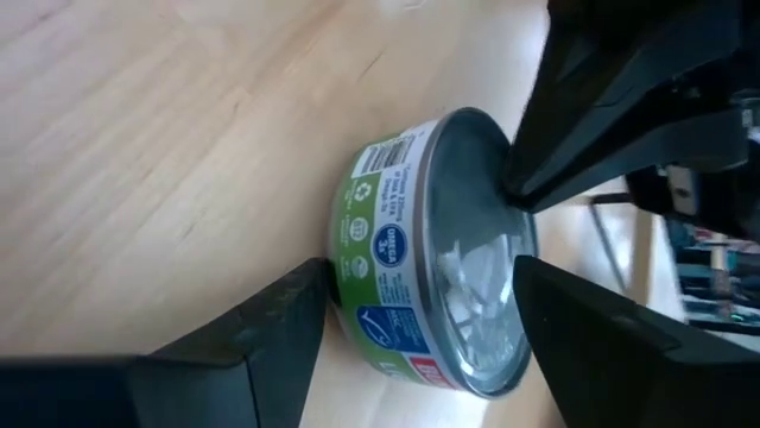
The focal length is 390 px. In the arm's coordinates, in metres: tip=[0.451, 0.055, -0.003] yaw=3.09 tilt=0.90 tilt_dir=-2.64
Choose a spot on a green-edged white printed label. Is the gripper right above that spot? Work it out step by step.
Green-edged white printed label: at (384, 316)
Spot straight below the gripper: (415, 280)
Error right in the picture ≈ -0.012 m
Error up in the picture ≈ -0.009 m
Picture right, in the arm's axes = (cos(yaw), sin(yaw)) = (cos(3.09), sin(3.09)) = (-0.999, 0.052)
Picture up, in the arm's axes = (-sin(yaw), cos(yaw)) = (-0.052, -0.999)
Move = error right × picture right + error up × picture up = -0.012 × (-0.999, 0.052) + (-0.009) × (-0.052, -0.999) = (0.012, 0.008) m
New position = tip + move = (0.451, 0.055) + (0.012, 0.008) = (0.463, 0.063) m
Length of the move = √(0.012² + 0.008²) = 0.014 m
Lined up (within 0.02 m)? 0.014 < 0.02, so yes
